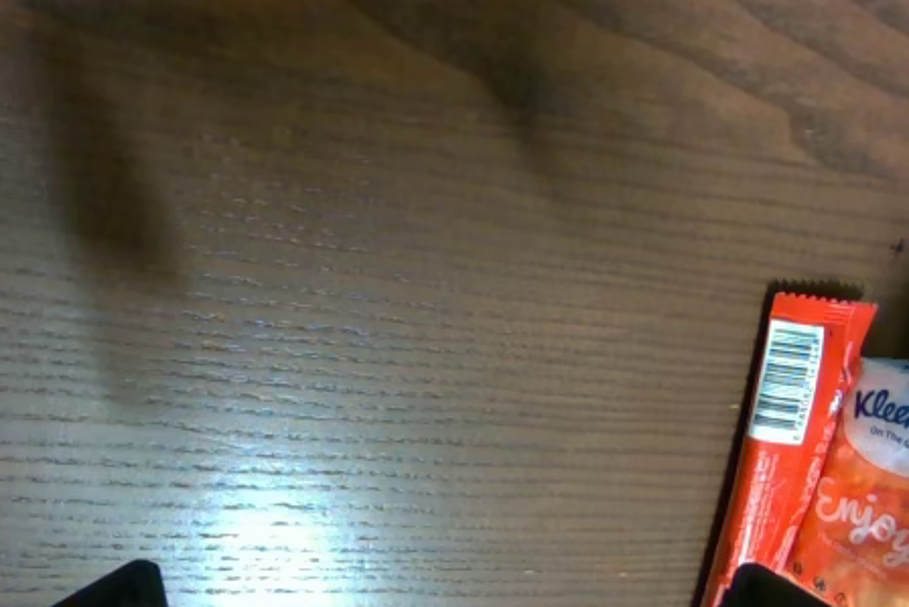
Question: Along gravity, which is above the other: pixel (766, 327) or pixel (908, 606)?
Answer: pixel (908, 606)

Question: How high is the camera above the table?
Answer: roughly 14.4 centimeters

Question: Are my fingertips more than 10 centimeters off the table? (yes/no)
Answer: no

